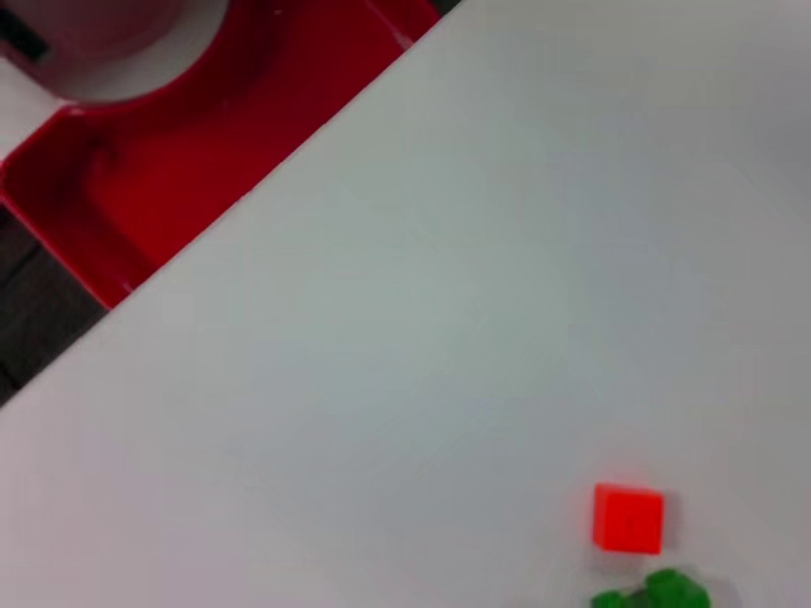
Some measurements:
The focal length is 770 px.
Q: Measure the width of the red block from the image. I need it in centimetres. Answer in a sentence.
A: I'd put it at 1.7 centimeters.
Q: Compute the depth of the red block in camera coordinates. I need it in centimetres. Tell me briefly.
A: Roughly 20.1 centimeters.
